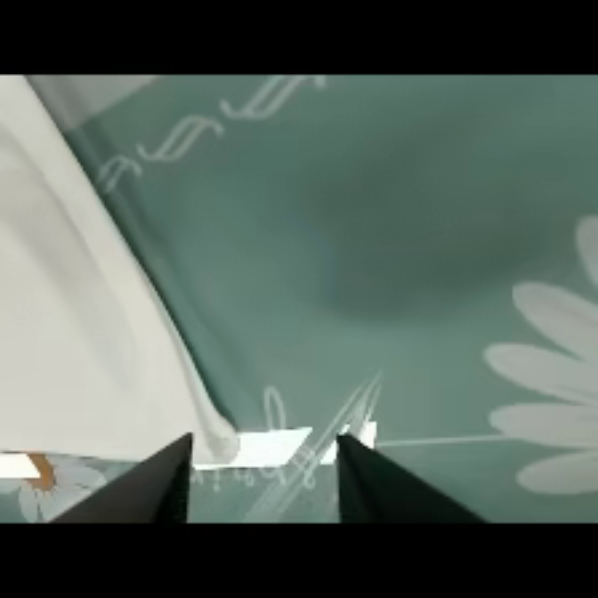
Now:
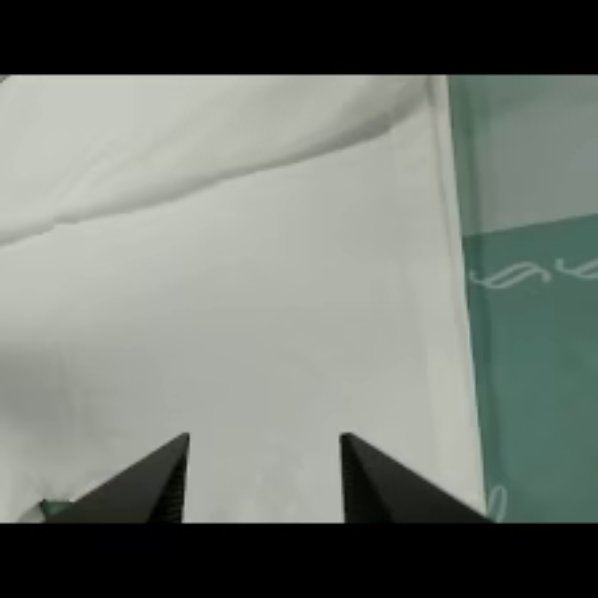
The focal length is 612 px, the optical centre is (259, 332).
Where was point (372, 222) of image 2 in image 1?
[49, 132]
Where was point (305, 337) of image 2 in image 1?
[51, 290]
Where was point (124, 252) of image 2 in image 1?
out of view
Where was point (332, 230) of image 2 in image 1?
[15, 155]
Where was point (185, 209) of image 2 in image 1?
out of view
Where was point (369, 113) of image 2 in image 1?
out of view
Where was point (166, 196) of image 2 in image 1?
out of view
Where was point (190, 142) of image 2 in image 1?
out of view
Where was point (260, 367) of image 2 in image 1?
[26, 335]
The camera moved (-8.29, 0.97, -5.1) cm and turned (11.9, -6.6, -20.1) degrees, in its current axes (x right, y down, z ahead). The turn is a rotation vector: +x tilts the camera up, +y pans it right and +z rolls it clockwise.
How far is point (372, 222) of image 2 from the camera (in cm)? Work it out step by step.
Same point in image 1: (49, 132)
Lens distortion: small
Corrected for the turn = (49, 132) rotated by (-11.9, 6.6, 20.1) degrees = (186, 224)
Disparity in x = 186 - 372 = -186 px
Pixels from centre = 186 - 259 = -73 px
Depth = (focal length * move right - pixels from centre * move ahead) / disparity = (612 * (-8.29) - (-73) * (-5.1)) / (-186) = (-5073.48 - 372.3) / (-186) = -5445.78 / (-186) = 29.3 cm
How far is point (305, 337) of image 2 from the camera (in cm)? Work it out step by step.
Same point in image 1: (51, 290)
Lens distortion: small
Corrected for the turn = (51, 290) rotated by (-11.9, 6.6, 20.1) degrees = (131, 360)
Disparity in x = 131 - 305 = -174 px
Pixels from centre = 131 - 259 = -128 px
Depth = (focal length * move right - pixels from centre * move ahead) / disparity = (612 * (-8.29) - (-128) * (-5.1)) / (-174) = (-5073.48 - 652.8) / (-174) = -5726.28 / (-174) = 32.9 cm
